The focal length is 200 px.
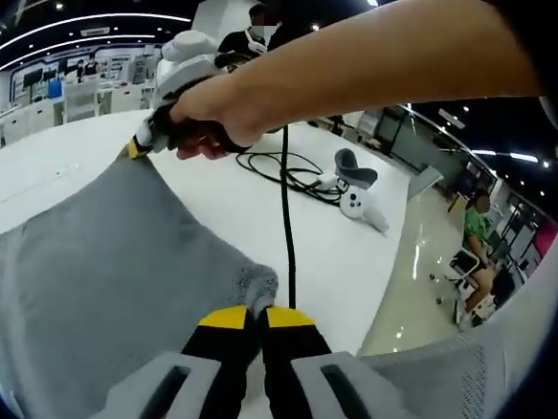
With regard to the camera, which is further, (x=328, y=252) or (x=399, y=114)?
(x=399, y=114)

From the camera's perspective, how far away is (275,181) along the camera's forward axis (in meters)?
0.476

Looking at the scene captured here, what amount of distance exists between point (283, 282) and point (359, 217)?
298 mm

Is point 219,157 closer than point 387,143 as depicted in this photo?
Yes

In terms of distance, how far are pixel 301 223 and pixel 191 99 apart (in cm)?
28.1

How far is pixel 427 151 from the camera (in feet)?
16.645

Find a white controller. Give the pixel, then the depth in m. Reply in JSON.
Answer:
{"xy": [357, 197], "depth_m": 0.440}

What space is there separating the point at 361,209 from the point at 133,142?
1.448ft

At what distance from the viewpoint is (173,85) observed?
0.161 meters

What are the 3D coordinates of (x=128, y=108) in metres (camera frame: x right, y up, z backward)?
(-1.793, 1.255, -1.740)

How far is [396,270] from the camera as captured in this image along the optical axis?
1.705 m

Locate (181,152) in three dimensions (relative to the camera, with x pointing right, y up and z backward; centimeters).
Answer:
(-11.5, 6.9, -21.7)

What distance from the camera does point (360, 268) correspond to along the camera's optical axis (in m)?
0.320

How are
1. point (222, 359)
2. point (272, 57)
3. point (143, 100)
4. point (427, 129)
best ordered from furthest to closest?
point (427, 129)
point (143, 100)
point (272, 57)
point (222, 359)

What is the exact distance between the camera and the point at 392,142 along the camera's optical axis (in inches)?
228.83

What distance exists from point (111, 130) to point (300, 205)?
68.3 centimetres

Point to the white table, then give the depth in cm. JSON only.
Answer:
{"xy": [347, 258], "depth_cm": 33.0}

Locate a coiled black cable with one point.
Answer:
[290, 173]

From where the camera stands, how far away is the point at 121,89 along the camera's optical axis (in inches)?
59.98

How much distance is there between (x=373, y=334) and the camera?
109.3cm
